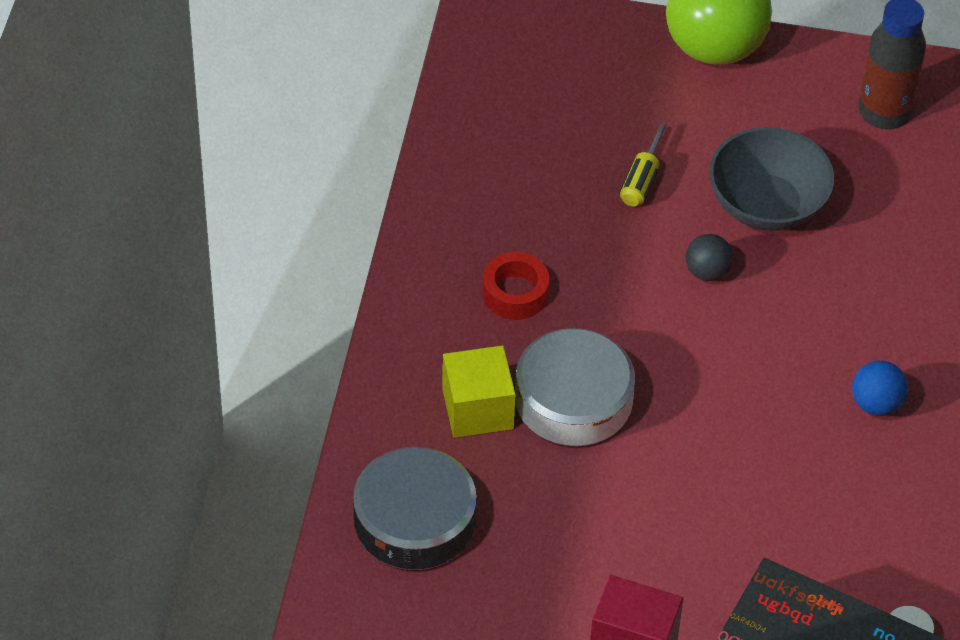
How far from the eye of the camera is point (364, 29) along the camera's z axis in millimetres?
3365

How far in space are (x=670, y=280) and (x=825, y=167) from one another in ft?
0.491

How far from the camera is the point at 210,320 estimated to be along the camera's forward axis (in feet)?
9.384

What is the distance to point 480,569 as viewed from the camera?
2.087 metres

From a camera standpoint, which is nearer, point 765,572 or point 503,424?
point 765,572

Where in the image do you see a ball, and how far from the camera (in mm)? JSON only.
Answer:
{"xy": [880, 388], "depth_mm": 2144}

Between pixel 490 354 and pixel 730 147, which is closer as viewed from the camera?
pixel 490 354

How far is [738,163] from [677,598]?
53.8 centimetres

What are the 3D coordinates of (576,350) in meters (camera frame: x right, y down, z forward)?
(0.069, 0.022, 2.160)

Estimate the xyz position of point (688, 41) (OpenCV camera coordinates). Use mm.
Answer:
(161, -216, 2339)

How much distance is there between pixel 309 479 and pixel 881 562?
1004mm

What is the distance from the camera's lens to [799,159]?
7.534 ft

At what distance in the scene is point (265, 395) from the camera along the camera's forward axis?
3057mm

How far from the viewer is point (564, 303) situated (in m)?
2.230

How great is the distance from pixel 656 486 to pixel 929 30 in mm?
1378

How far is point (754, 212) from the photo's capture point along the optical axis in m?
2.281

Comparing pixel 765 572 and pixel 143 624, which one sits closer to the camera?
pixel 765 572

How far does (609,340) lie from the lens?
7.105 feet
